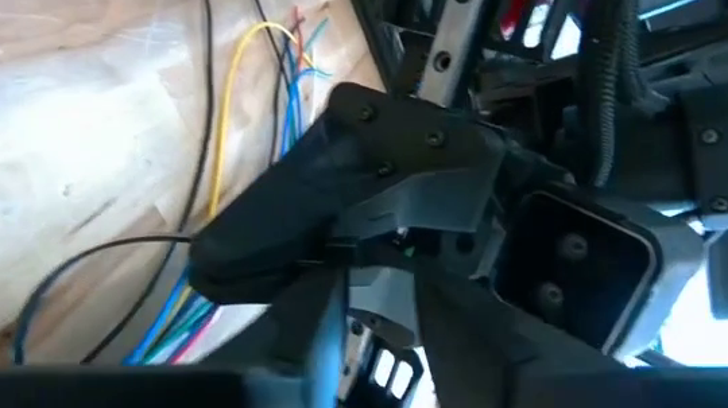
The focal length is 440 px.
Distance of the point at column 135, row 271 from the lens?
That's 15.3 centimeters.
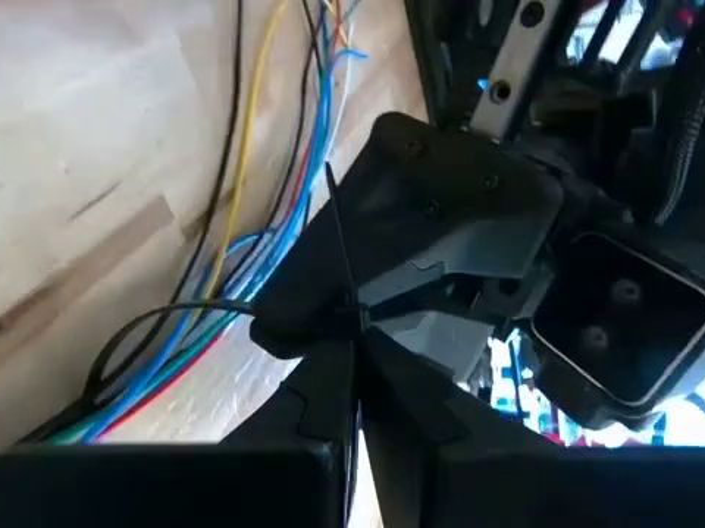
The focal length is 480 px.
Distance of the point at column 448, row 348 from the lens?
That's 14.3 centimeters.
